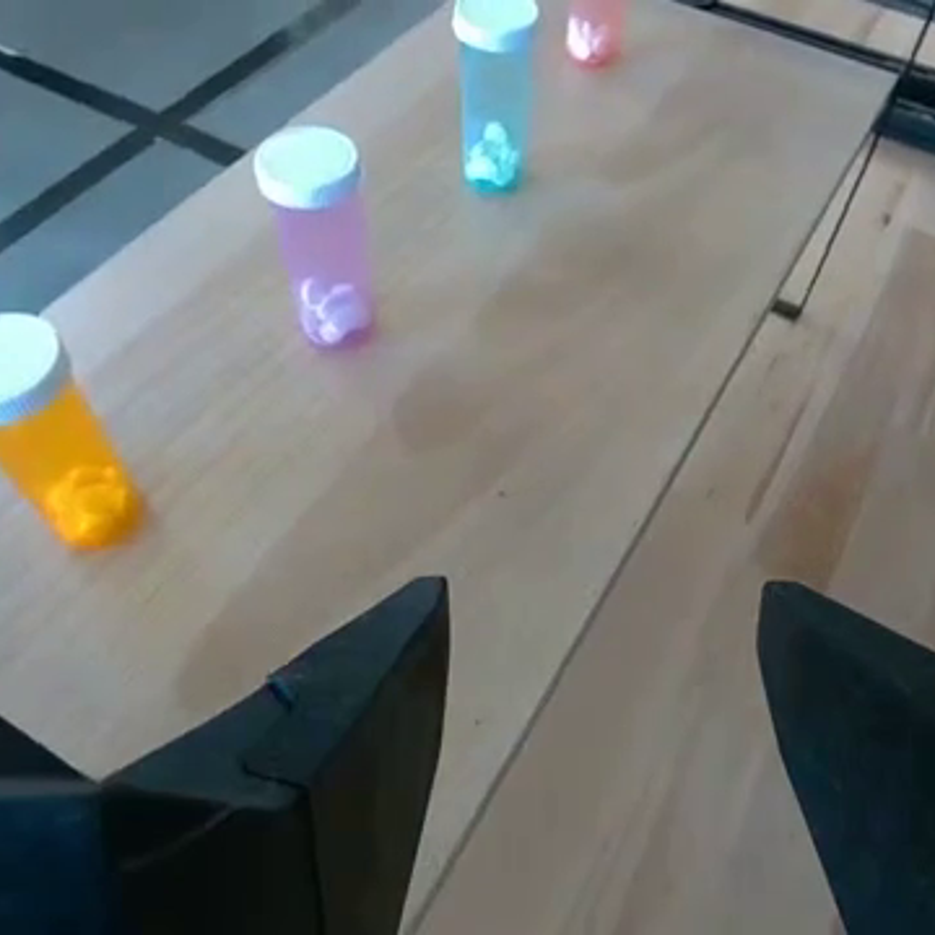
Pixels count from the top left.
the pink bottle at (x=310, y=154) broader than 0.01 m
Reply YES or NO.
YES
Quick one: depth of the pink bottle at (x=310, y=154)? Roughly is fine.
0.22 m
Figure out the length of the pink bottle at (x=310, y=154). Roughly is fine.
0.06 m
